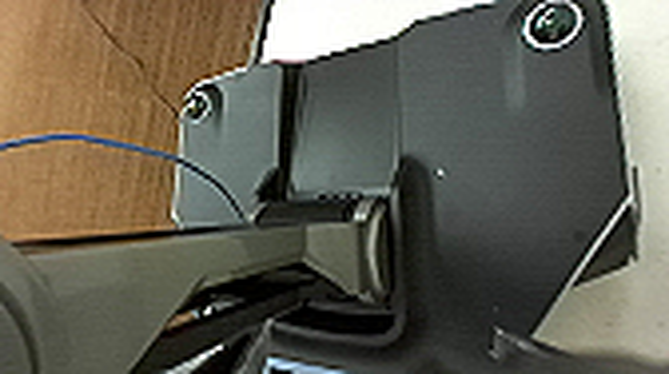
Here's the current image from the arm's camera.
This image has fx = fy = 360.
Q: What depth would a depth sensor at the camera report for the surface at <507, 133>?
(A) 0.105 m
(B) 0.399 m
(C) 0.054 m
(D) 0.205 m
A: B
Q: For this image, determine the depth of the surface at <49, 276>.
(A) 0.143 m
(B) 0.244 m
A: A
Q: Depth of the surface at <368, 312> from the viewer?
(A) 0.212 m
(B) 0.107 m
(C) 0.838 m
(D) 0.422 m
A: D
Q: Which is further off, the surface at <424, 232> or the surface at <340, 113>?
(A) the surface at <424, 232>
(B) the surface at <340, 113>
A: B
